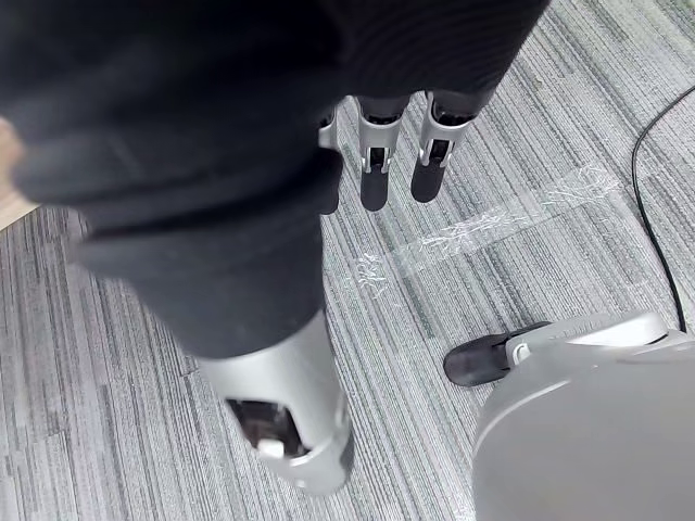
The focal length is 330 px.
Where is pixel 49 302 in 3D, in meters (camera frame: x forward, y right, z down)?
(0.796, -0.703, 0.071)

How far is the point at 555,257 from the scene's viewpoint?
526 mm

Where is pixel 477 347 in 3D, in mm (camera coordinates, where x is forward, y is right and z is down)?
(496, 210, 113)

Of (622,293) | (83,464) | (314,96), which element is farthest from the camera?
(83,464)

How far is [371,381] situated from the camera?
564 mm

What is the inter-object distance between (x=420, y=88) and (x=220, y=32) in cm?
3.8

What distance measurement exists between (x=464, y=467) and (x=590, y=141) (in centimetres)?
56.7

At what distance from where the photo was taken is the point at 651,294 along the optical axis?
1.588ft

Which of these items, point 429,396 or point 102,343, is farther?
point 102,343

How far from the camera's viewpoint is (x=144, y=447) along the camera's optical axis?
65.5 centimetres

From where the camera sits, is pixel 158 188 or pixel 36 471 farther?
pixel 36 471

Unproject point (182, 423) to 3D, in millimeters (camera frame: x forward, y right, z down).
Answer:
(641, -303, 295)

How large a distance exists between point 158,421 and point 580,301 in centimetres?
79.2

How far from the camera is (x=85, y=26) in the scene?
35 millimetres

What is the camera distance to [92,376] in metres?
0.72

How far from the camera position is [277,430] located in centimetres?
9.5

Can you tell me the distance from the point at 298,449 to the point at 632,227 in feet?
2.08

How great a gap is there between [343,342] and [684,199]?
0.58 meters

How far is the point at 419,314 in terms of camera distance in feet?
1.85

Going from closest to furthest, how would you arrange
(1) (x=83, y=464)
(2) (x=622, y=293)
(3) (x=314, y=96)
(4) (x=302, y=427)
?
(3) (x=314, y=96)
(4) (x=302, y=427)
(2) (x=622, y=293)
(1) (x=83, y=464)

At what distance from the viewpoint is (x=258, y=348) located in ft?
0.28

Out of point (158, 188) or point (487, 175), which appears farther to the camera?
point (487, 175)

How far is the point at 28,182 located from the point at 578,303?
2.041 feet
